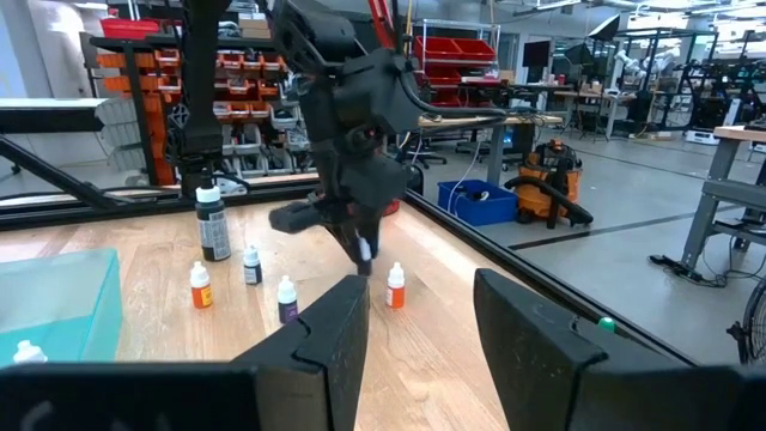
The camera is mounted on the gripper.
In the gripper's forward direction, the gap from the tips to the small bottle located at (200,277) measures 25.8 cm.
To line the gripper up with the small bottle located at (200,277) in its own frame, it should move 20.3 cm left and 14.4 cm down.
